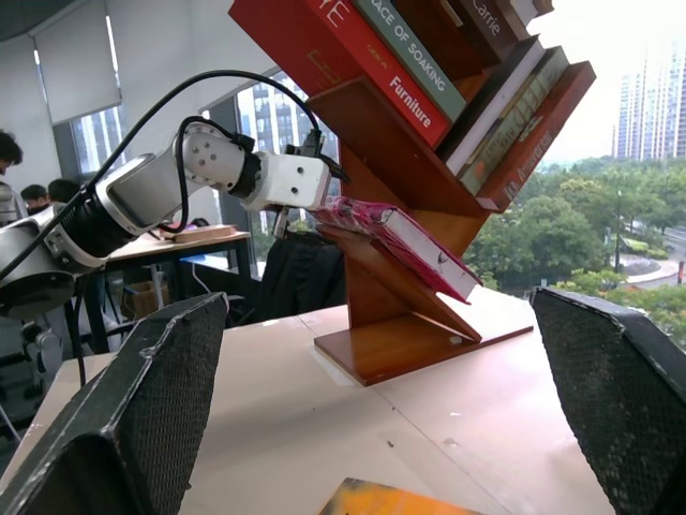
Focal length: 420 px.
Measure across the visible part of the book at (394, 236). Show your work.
True size ≈ 18.0 cm
Edges: (328, 198), (476, 284)
Apparent size = √((476 − 328)² + (284 − 198)²) = 171 px
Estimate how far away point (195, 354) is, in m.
0.08
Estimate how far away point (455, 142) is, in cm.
41.2
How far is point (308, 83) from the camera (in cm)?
43.0
